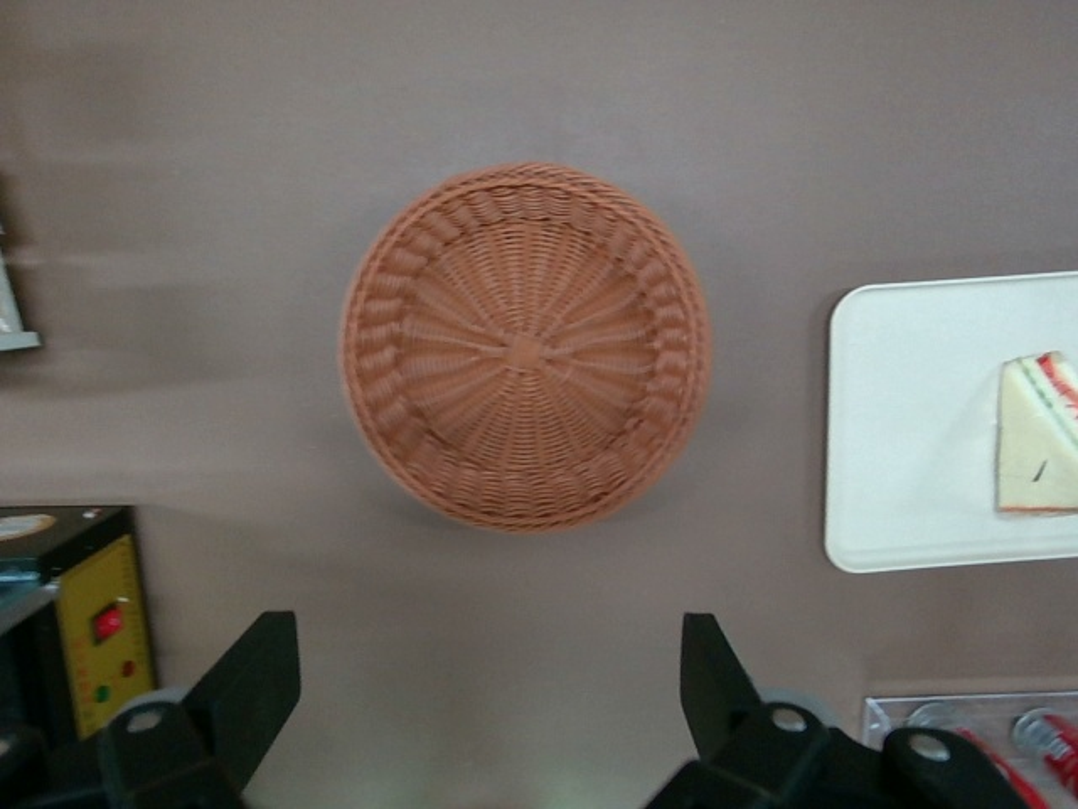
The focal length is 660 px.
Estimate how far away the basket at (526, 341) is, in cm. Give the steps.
Physical size ≈ 29.2 cm
Edges: (524, 164), (524, 531)
Size in the image = 531 − 164 = 367 px
Distance from the camera = focal length × physical size ÷ size in the image = 660 × 29.2 ÷ 367 = 52.5 cm
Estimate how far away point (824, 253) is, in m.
0.56
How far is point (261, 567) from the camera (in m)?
0.61
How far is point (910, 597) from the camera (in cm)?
62.5
